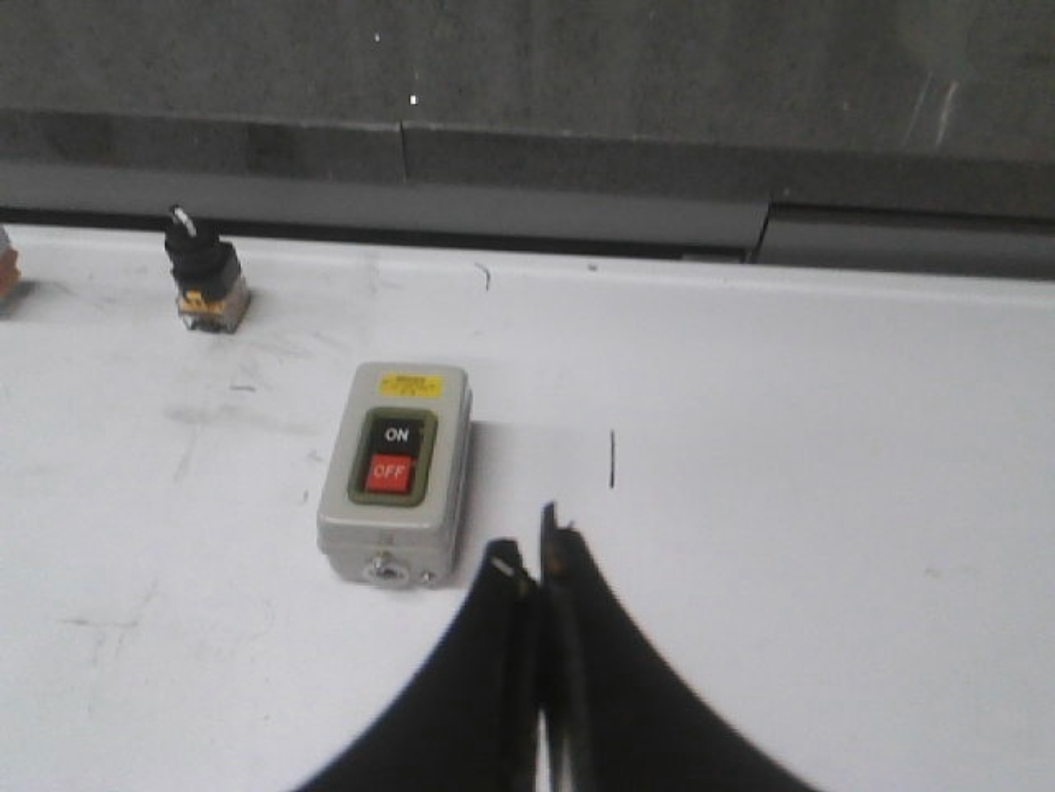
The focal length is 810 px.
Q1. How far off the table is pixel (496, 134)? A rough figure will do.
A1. 9 centimetres

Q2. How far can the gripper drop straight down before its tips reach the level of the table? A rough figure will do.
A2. 23 centimetres

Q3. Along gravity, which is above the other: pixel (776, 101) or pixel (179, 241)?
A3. pixel (776, 101)

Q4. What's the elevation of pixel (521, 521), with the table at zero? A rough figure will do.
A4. 0 centimetres

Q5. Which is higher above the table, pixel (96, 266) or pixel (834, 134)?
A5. pixel (834, 134)

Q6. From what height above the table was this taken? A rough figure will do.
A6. 34 centimetres

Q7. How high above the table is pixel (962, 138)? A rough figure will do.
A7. 9 centimetres

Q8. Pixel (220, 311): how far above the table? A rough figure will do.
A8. 2 centimetres

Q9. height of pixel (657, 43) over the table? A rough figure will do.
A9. 9 centimetres

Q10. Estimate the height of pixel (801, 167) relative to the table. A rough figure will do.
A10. 8 centimetres

